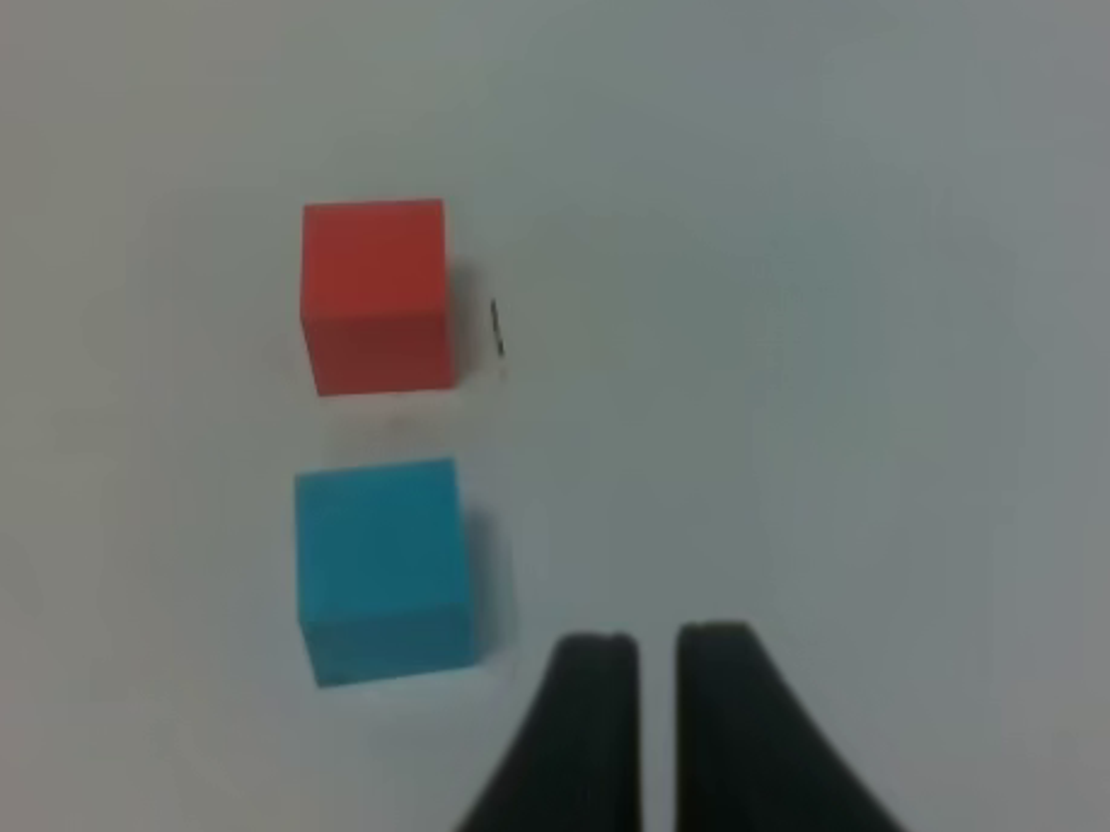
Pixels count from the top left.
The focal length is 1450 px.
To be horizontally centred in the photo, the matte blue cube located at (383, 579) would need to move right.
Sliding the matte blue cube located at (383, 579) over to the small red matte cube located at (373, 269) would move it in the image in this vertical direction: up.
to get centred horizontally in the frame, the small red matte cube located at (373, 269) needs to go right.
